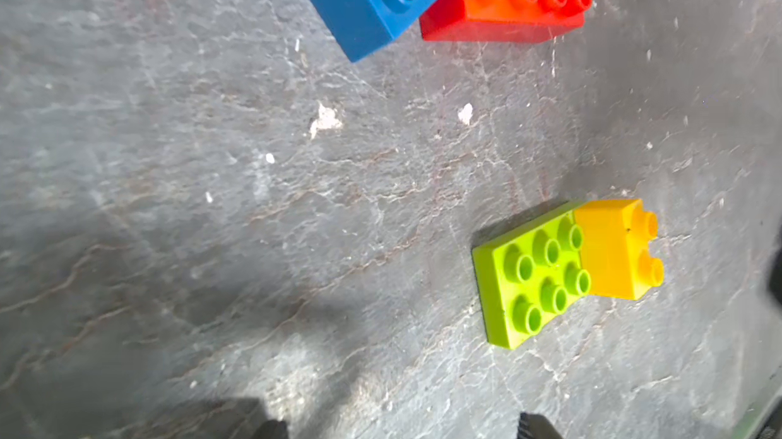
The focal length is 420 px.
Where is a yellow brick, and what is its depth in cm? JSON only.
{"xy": [613, 251], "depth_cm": 15.1}
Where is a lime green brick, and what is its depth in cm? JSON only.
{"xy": [522, 280], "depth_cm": 13.3}
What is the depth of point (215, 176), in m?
0.091
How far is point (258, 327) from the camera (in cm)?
9.5
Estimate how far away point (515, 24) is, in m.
0.132
